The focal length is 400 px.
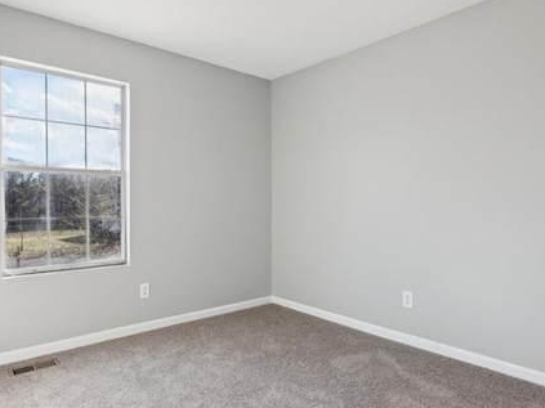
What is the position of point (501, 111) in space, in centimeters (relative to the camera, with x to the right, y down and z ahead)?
(151, -62, 275)

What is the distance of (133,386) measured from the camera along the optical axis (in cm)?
241

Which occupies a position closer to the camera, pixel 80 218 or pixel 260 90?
pixel 80 218

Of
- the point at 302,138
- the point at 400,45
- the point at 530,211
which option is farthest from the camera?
the point at 302,138

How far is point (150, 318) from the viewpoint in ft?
11.3

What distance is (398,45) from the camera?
3.29 meters

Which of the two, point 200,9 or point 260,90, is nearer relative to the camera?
point 200,9

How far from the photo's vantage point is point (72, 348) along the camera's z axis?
297cm

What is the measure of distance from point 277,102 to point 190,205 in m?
1.54

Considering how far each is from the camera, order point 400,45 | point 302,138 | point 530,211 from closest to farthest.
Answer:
point 530,211
point 400,45
point 302,138

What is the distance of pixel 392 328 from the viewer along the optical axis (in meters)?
3.37

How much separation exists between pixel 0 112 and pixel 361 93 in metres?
2.85

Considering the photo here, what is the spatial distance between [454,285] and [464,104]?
130cm

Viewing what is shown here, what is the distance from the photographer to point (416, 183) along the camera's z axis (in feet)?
10.6

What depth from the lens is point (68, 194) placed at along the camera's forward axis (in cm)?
304

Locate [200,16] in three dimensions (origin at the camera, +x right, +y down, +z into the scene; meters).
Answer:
(-0.54, -1.38, 2.87)

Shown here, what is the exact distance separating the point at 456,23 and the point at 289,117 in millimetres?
1775

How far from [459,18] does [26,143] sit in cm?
327

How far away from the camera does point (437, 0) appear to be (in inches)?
109

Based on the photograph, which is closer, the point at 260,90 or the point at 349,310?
the point at 349,310

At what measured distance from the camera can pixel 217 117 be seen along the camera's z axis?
12.9 feet

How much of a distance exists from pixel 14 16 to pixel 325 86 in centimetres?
262

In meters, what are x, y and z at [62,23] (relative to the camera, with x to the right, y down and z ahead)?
(-1.60, -1.37, 2.91)
